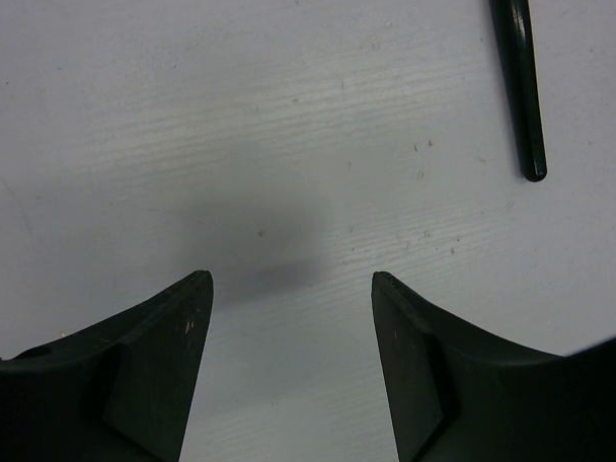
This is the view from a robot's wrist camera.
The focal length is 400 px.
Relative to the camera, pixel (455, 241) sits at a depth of twenty-one centimetres.
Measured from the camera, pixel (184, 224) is eighteen centimetres away.
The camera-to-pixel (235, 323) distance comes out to twenty centimetres.
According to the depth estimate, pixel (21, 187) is seventeen centimetres from the camera.
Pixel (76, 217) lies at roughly eighteen centimetres from the camera.
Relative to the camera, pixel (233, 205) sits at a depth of nineteen centimetres.
